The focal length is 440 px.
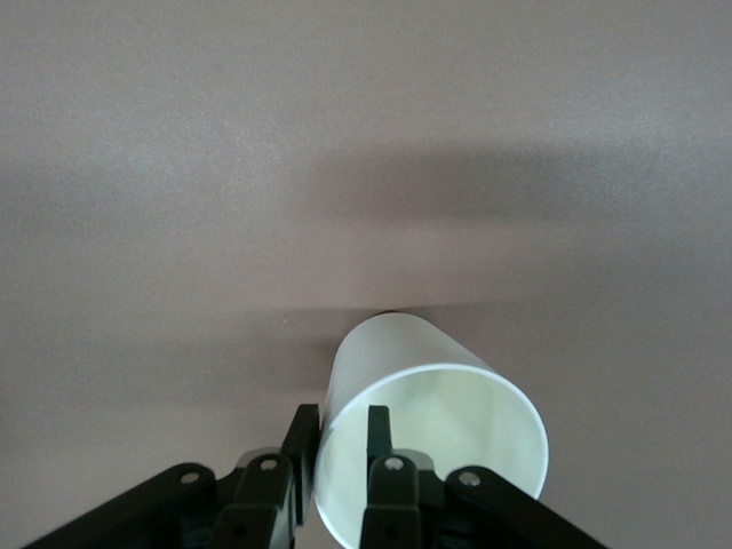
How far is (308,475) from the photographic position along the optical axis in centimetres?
13.5

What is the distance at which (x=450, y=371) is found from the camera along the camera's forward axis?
8.36 inches

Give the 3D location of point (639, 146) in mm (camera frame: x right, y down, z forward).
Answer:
(123, -60, 200)

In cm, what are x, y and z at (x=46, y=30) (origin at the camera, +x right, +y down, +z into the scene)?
(-13.4, -10.4, 18.3)

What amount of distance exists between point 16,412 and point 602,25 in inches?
13.12

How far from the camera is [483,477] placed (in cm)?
11.0

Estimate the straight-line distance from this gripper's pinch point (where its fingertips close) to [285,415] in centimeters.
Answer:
7.3

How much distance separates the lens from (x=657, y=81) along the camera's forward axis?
0.19 m

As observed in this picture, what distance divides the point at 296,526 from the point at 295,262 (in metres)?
0.12

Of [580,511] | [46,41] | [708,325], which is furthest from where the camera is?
[580,511]

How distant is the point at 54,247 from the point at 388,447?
182mm

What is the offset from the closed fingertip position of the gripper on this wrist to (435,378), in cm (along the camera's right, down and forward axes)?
(4.3, -1.4, 5.4)

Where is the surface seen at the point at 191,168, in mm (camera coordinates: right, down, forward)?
(-80, -50, 198)

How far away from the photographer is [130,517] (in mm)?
95

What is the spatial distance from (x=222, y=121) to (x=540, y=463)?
182mm

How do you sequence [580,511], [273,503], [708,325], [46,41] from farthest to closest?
[580,511] → [708,325] → [46,41] → [273,503]

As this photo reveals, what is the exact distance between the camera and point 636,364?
22.6 cm

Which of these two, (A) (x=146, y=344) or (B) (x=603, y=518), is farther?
(B) (x=603, y=518)

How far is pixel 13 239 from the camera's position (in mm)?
204

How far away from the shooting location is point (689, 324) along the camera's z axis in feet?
0.73

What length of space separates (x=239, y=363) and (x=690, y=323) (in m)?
0.23

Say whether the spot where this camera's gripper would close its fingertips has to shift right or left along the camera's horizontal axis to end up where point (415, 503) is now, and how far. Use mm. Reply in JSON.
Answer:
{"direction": "right", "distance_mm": 21}

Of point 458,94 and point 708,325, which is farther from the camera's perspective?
point 708,325

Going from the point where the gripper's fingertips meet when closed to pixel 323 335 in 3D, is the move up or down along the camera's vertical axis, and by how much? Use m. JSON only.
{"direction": "up", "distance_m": 0.035}

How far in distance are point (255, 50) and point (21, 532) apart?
28.1cm

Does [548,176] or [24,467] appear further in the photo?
[24,467]

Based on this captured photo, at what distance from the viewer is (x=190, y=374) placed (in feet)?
0.73
